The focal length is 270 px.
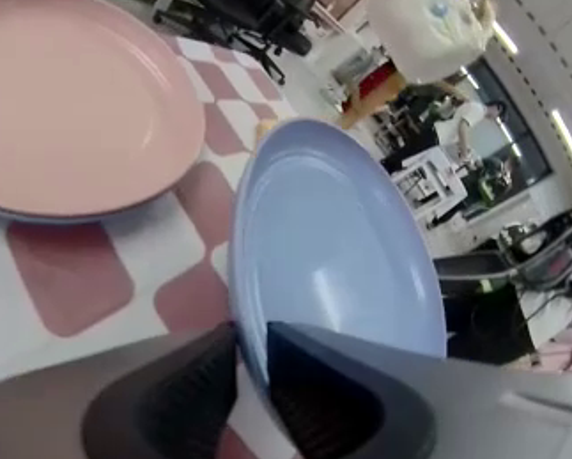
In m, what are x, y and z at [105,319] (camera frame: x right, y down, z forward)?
(-0.110, 0.060, 0.141)

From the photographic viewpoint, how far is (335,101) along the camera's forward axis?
3462 millimetres

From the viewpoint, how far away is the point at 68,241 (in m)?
0.139

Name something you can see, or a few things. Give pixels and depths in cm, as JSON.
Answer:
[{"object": "pink plate", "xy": [43, 100], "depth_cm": 14.5}, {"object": "blue plate", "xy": [332, 263], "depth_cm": 20.0}]

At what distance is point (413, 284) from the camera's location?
0.752 feet

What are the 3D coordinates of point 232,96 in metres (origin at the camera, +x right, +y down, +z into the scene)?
(-0.076, -0.199, 0.360)

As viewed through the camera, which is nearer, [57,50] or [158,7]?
[57,50]

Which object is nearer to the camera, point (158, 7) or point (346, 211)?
point (346, 211)

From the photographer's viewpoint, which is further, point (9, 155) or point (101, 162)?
point (101, 162)

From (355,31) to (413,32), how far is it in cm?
509.7

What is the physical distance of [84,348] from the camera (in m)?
0.125

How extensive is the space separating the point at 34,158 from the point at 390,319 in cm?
29.4

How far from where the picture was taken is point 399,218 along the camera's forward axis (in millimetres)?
234

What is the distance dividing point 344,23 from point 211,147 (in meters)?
5.175

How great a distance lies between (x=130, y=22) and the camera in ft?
0.666

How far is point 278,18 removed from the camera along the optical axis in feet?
5.104

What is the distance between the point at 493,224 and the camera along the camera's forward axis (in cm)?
453.9

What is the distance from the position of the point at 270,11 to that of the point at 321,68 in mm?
2850
